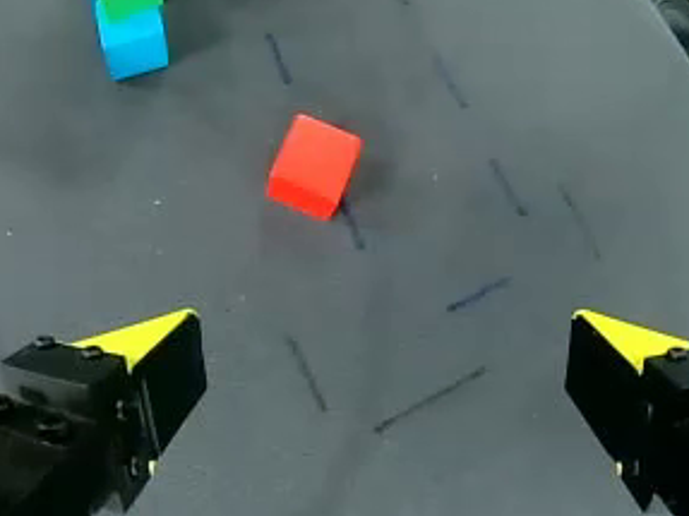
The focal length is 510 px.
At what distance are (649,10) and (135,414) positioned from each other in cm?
40.8

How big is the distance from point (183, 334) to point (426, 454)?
0.493ft

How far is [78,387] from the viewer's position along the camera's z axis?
6.8cm

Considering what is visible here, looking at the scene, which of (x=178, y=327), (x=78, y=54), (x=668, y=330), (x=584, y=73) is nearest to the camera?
(x=178, y=327)

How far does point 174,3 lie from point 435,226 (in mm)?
180

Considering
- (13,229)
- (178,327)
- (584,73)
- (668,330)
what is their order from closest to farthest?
(178,327) → (13,229) → (668,330) → (584,73)

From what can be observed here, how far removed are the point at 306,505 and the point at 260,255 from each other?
0.368ft

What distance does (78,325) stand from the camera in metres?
0.200

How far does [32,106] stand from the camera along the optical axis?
0.696 ft

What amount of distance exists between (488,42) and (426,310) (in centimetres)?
16.1

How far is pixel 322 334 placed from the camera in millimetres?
219

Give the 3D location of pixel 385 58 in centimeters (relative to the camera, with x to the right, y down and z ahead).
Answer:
(2.1, -10.5, 25.2)

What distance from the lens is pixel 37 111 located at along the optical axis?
0.212 metres

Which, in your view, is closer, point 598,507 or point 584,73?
point 598,507

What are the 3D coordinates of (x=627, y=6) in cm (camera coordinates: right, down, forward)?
(21.0, -18.0, 29.9)

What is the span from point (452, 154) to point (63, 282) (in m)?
0.196

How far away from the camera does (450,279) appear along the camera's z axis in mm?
234

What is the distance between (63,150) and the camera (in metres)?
0.212

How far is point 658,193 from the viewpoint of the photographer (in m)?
0.267

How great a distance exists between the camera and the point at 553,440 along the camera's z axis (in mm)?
226

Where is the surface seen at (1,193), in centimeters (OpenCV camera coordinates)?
(-16.5, -2.0, 20.2)

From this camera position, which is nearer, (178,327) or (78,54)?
(178,327)

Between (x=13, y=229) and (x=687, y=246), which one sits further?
(x=687, y=246)
